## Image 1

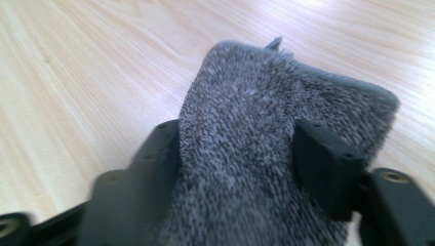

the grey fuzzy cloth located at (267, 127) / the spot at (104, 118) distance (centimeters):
11
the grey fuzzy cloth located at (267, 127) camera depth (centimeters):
10
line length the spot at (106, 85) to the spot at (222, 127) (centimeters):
11
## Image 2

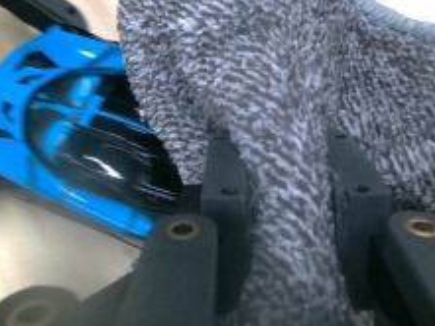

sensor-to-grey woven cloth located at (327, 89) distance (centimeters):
9
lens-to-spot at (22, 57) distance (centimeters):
17
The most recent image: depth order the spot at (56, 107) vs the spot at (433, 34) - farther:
spot at (56, 107)
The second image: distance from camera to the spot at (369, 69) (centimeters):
9
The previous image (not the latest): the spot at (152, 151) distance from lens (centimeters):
7
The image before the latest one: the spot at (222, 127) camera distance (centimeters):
10
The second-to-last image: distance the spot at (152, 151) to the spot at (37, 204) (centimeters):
10
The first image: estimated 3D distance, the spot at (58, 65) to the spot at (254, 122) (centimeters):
17
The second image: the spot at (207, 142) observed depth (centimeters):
10
